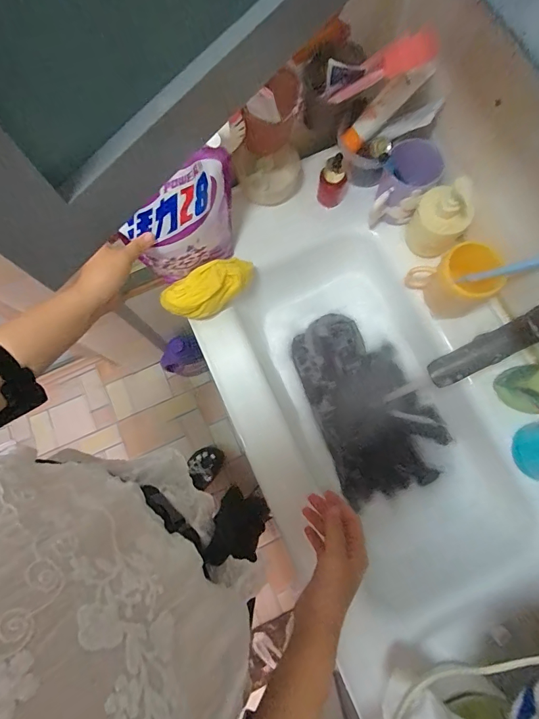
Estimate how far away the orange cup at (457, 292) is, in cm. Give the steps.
Edge pixels: (424, 301), (501, 258)
Physical size ≈ 14.0 cm
Size in the image = sqrt((501 - 424)^2 + (301 - 258)^2) = 88 px
Focal length ≈ 380 px
Depth = focal length * physical size / size in the image = 380 * 14.0 / 88 = 60.5 cm
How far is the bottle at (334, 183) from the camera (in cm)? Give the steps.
Edge pixels: (338, 152), (330, 208)
Physical size ≈ 9.6 cm
Size in the image = sqrt((338 - 330)^2 + (208 - 152)^2) = 57 px
Depth = focal length * physical size / size in the image = 380 * 9.6 / 57 = 64.0 cm
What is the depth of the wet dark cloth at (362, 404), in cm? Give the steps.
Edge pixels: (339, 313), (405, 490)
Physical size ≈ 34.0 cm
Size in the image = sqrt((405 - 339)^2 + (490 - 313)^2) = 189 px
Depth = focal length * physical size / size in the image = 380 * 34.0 / 189 = 68.4 cm
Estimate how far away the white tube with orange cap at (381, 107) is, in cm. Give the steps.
Edge pixels: (431, 62), (344, 152)
Physical size ≈ 19.8 cm
Size in the image = sqrt((431 - 344)^2 + (152 - 62)^2) = 125 px
Depth = focal length * physical size / size in the image = 380 * 19.8 / 125 = 60.2 cm
